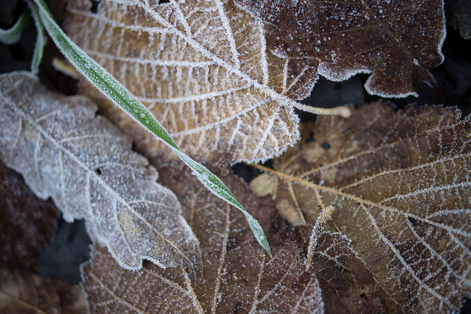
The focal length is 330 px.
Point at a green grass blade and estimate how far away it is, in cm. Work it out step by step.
Location: (38, 41)
Opposite edges: (37, 10), (37, 73)
Size in the image = 73 − 10 = 63 px
Physical size ≈ 2.1 cm
Distance = focal length × physical size / size in the image = 330 × 2.1 / 63 = 11.0 cm
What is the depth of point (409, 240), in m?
0.086
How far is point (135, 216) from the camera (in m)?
0.096
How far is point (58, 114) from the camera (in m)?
0.105
